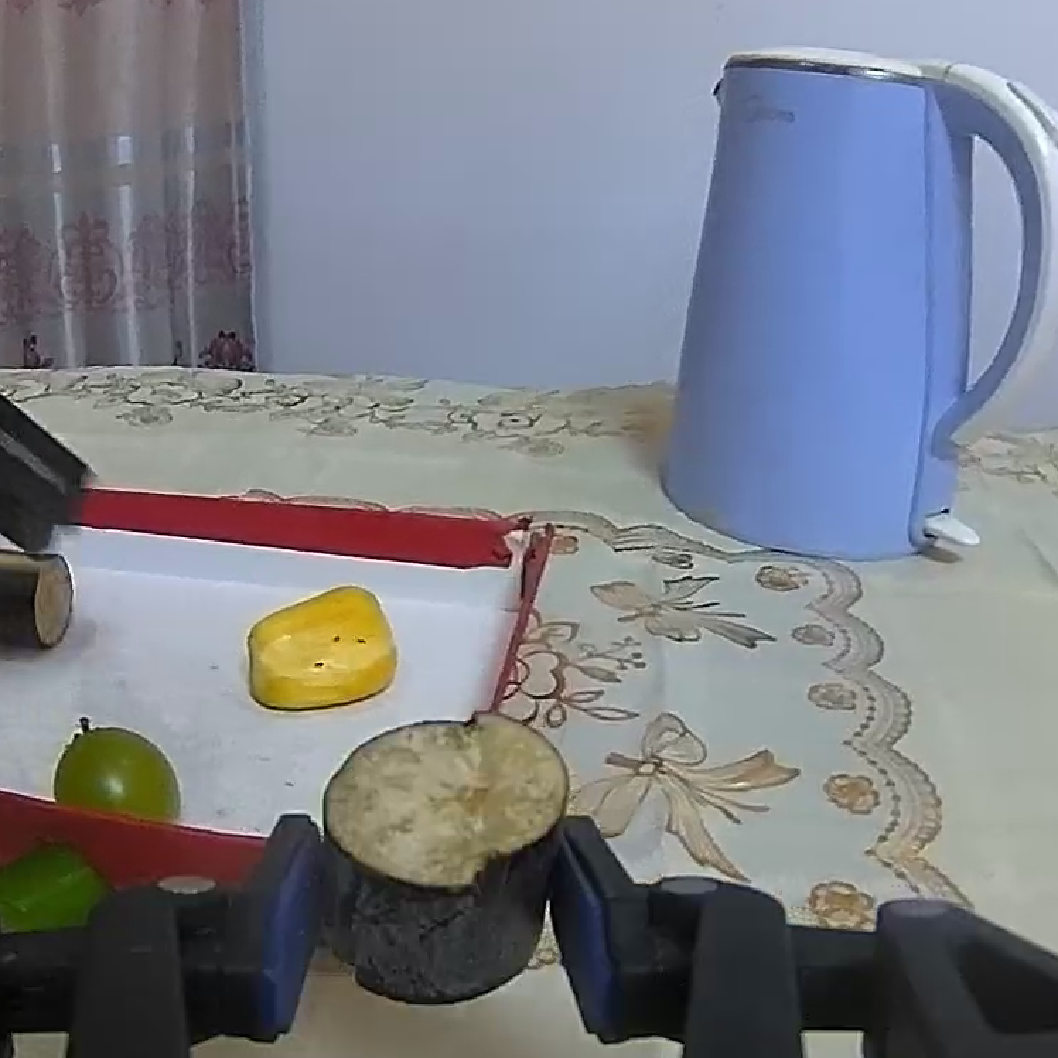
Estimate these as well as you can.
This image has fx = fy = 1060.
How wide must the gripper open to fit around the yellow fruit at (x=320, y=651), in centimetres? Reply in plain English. The estimated width of the yellow fruit at (x=320, y=651) is 4.8 centimetres.
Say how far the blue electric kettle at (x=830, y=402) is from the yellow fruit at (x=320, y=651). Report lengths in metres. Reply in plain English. Between the blue electric kettle at (x=830, y=402) and the yellow fruit at (x=320, y=651), the distance is 0.262 metres.
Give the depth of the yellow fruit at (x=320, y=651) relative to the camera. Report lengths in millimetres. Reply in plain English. In this image, the depth of the yellow fruit at (x=320, y=651) is roughly 339 millimetres.
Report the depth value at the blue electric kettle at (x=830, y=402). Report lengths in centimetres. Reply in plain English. The blue electric kettle at (x=830, y=402) has a depth from the camera of 44.7 centimetres.
